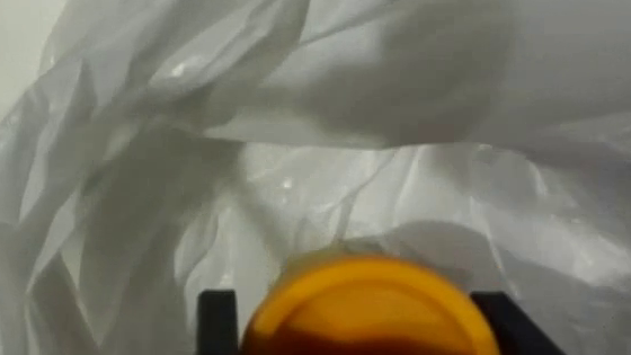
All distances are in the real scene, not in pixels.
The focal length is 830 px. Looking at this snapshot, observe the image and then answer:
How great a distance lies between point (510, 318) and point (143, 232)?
96 millimetres

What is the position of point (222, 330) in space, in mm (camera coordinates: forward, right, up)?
(143, -16, -27)

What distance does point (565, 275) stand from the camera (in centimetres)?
21.4

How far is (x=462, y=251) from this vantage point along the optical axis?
0.703ft

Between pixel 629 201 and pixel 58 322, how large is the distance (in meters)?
0.136

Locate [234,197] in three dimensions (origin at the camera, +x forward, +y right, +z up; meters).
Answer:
(0.214, -0.021, -0.005)

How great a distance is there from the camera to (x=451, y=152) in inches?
8.17

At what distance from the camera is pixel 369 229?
0.709 ft

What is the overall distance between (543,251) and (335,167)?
0.181 ft

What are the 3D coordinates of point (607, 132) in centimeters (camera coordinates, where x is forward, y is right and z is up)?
(18.9, 6.2, 0.9)

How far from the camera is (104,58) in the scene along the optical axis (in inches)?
5.89

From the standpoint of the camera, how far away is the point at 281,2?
15.9 cm

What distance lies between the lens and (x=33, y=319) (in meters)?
0.159

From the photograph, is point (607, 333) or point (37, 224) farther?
point (607, 333)

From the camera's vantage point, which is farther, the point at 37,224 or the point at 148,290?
the point at 148,290

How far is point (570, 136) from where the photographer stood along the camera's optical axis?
7.56 inches

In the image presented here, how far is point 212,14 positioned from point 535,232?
0.337 ft

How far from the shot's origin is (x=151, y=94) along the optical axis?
0.518 feet

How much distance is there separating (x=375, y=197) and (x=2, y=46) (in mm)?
108
